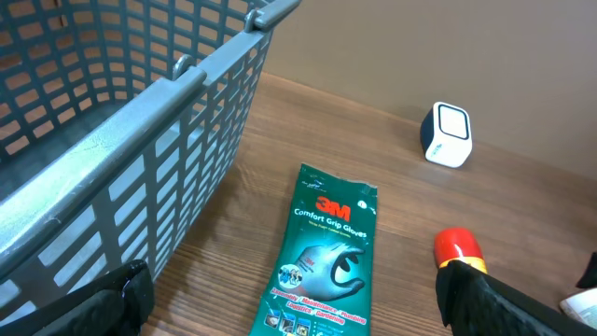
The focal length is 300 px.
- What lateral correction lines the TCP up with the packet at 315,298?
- Right 1.9 centimeters.
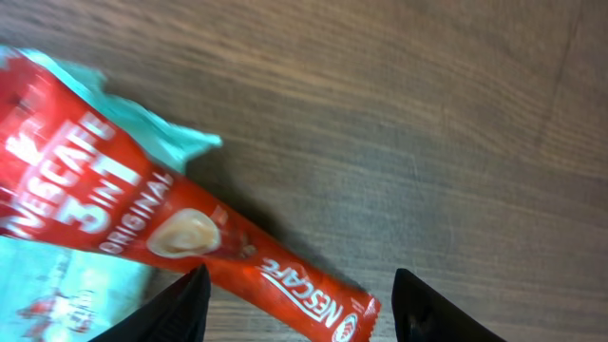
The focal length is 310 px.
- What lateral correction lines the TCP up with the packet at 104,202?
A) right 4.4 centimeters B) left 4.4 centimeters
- B
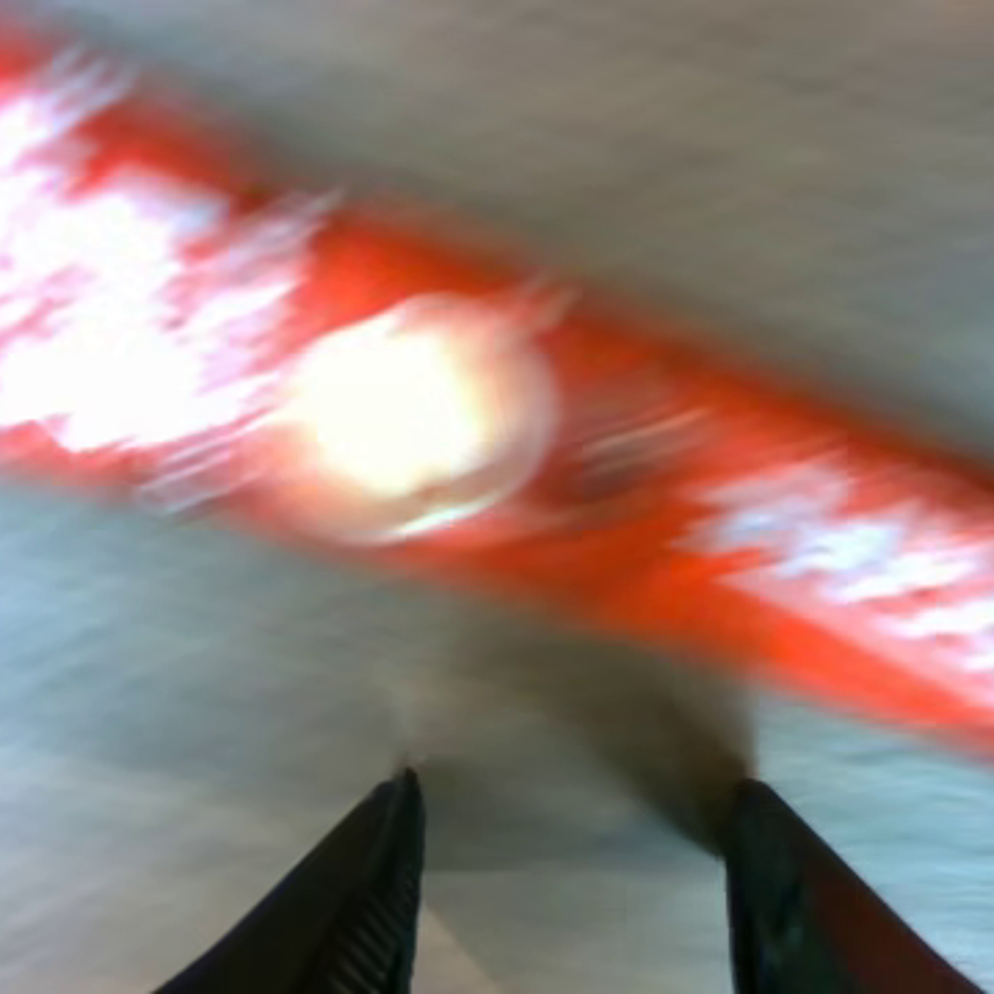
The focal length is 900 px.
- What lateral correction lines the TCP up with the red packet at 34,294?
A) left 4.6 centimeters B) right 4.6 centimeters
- A
